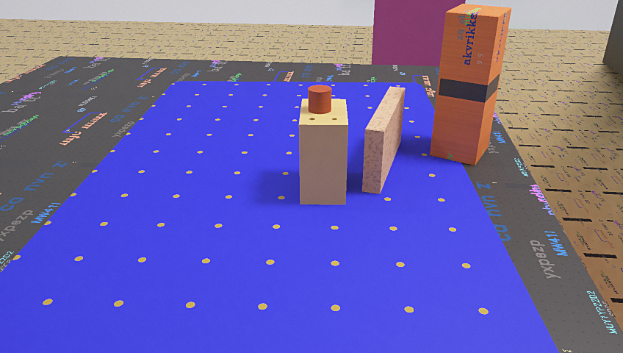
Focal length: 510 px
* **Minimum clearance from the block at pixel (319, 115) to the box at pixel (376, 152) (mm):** 16
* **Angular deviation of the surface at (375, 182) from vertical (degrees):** 0
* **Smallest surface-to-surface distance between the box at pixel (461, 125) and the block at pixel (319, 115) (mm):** 103
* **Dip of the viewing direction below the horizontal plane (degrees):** 27
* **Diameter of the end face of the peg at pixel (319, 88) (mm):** 21
